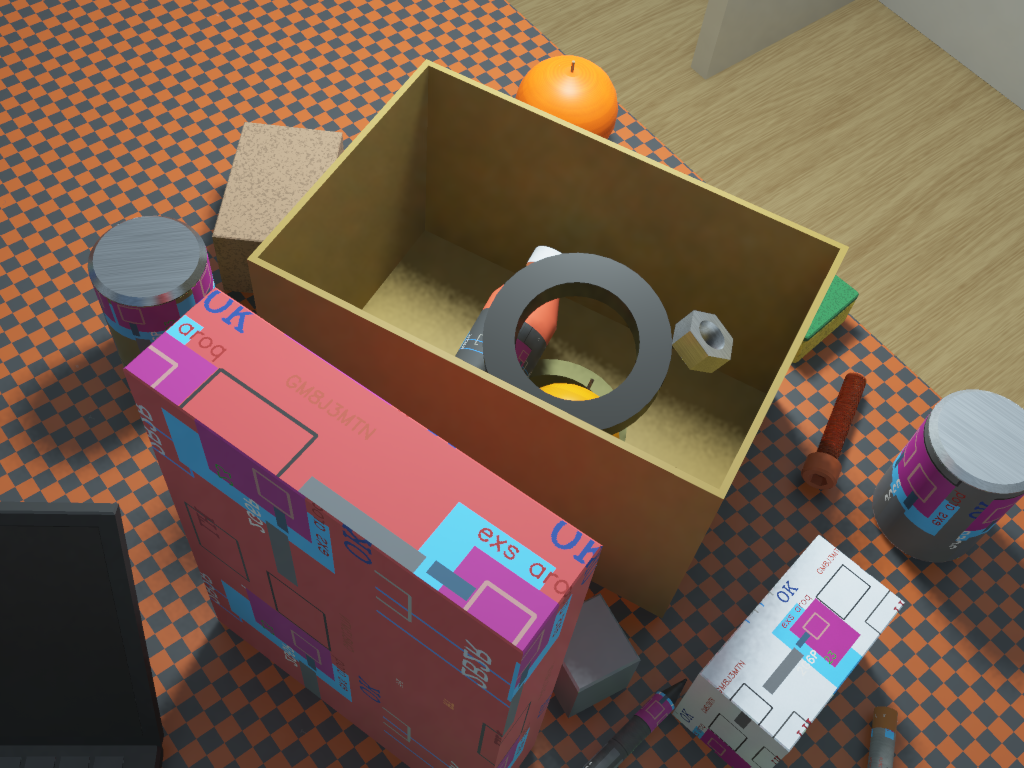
Q1. How far away does the bolt seen at 834,435 sit from the point where this was shot (cm)? Reply in plain English.
A1. The camera sees the bolt seen at 834,435 at a depth of 80.0 centimetres.

Q2. please estimate depth for pixel 233,739
Answer in cm. Reply in plain English.
A2. Measured from the camera, pixel 233,739 is 67.4 centimetres away.

Q3. Work out whether pixel 656,11 or the can seen at 953,477 is the more distant one. Reply in plain English.
A3. As for pixel 656,11 and the can seen at 953,477, the farther away is pixel 656,11.

